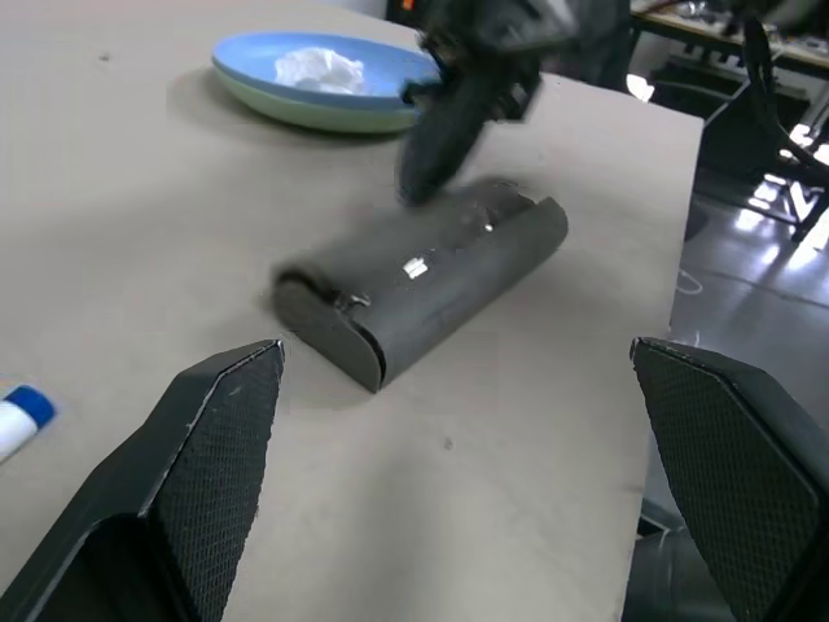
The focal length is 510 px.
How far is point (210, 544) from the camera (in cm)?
6.8
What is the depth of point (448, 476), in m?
0.166
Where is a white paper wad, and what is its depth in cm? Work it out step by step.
Position in the image: (315, 69)
Edges: (275, 65), (363, 74)
Apparent size = √((363 - 275)² + (74 - 65)²) = 88 px
Real size ≈ 6.2 cm
Depth = focal length × real size / apparent size = 510 × 6.2 / 88 = 35.9 cm
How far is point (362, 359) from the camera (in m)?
0.184
